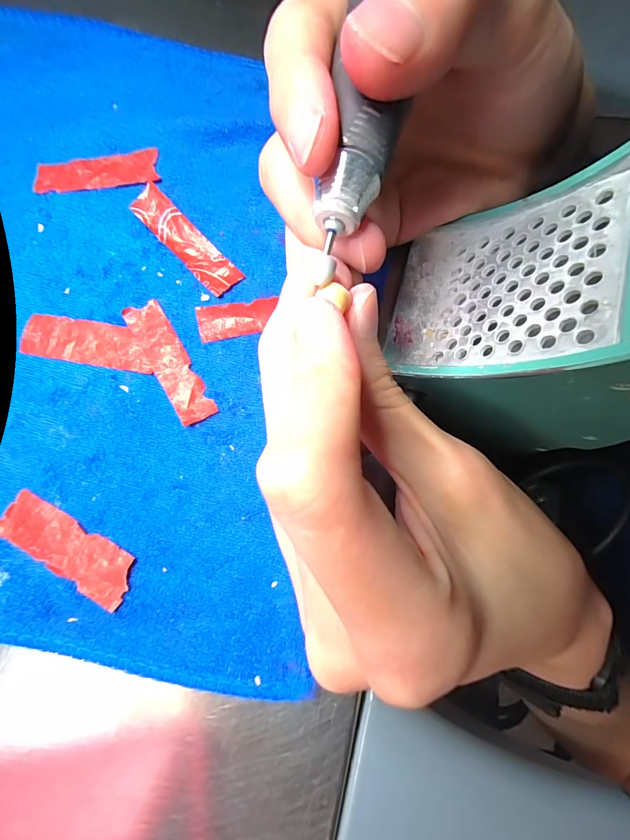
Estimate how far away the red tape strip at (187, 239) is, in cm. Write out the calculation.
Edge pixels: (140, 195), (231, 288)
Real size ≈ 5.9 cm
Apparent size = √((231 - 140)² + (288 - 195)²) = 130 px
Focal length ≈ 360 px
Depth = focal length × real size / apparent size = 360 × 5.9 / 130 = 16.3 cm
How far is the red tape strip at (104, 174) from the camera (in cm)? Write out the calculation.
Edge pixels: (33, 184), (155, 166)
Real size ≈ 5.9 cm
Apparent size = √((155 - 33)² + (184 - 166)²) = 123 px
Depth = focal length × real size / apparent size = 360 × 5.9 / 123 = 17.3 cm
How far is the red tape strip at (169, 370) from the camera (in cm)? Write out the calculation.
Edge pixels: (139, 309), (202, 421)
Real size ≈ 5.5 cm
Apparent size = √((202 - 139)² + (421 - 309)²) = 129 px
Depth = focal length × real size / apparent size = 360 × 5.5 / 129 = 15.3 cm
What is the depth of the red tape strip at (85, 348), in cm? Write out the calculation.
Edge pixels: (20, 342), (149, 362)
Real size ≈ 5.6 cm
Apparent size = √((149 - 20)² + (362 - 342)²) = 131 px
Depth = focal length × real size / apparent size = 360 × 5.6 / 131 = 15.4 cm
